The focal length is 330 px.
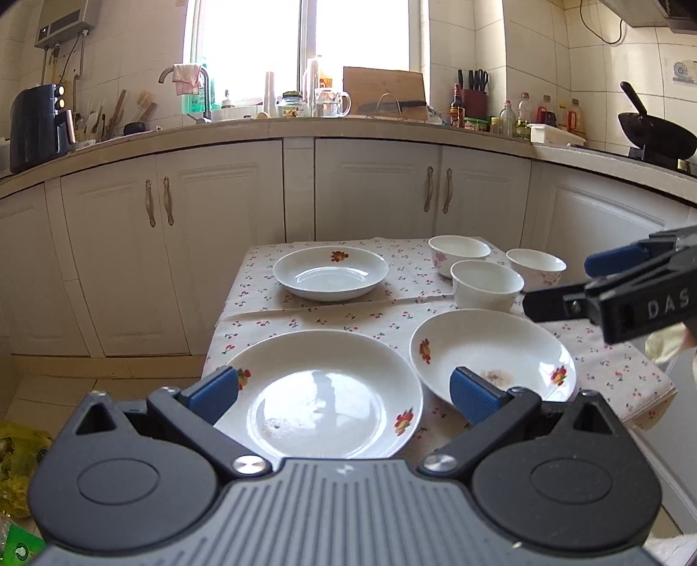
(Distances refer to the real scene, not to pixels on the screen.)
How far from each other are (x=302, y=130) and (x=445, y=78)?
36.40 inches

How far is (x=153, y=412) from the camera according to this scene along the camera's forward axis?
0.259 ft

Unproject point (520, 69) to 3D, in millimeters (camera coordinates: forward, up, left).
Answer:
(998, 960, -756)

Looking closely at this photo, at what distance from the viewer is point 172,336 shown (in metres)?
0.99

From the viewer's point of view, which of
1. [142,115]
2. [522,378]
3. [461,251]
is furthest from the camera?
[142,115]

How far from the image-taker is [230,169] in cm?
80.7

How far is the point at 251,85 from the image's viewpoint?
1.17m

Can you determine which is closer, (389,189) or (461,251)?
(461,251)

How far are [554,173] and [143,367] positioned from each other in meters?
1.59

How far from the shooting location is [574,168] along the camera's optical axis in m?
0.75

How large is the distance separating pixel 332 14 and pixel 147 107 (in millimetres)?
930

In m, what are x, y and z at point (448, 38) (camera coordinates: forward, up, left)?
(1.128, 1.196, -0.485)

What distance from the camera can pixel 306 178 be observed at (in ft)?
2.83

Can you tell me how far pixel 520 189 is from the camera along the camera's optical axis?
984 millimetres

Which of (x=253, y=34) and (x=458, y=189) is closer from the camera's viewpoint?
(x=458, y=189)

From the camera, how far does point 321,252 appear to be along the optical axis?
577mm

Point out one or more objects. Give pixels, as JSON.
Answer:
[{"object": "wok", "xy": [656, 131]}]

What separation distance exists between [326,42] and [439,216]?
986 millimetres
